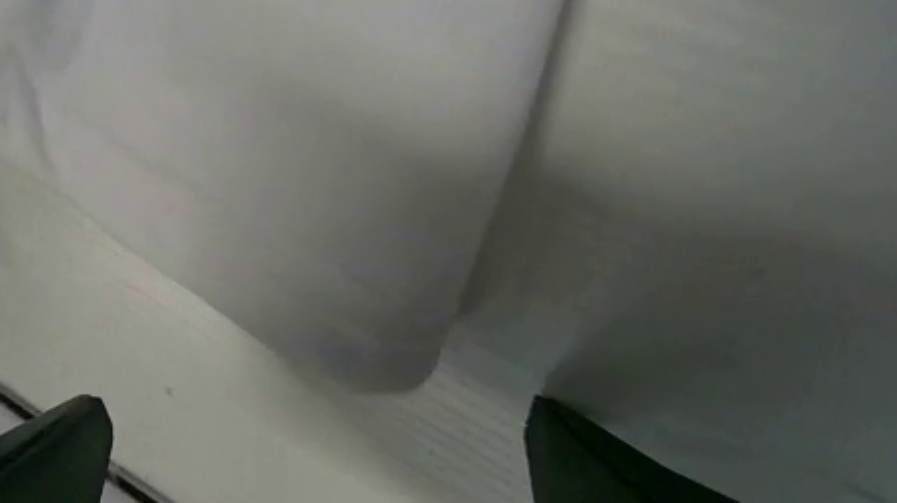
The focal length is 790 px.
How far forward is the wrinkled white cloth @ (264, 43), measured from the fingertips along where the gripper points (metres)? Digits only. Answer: 0.040
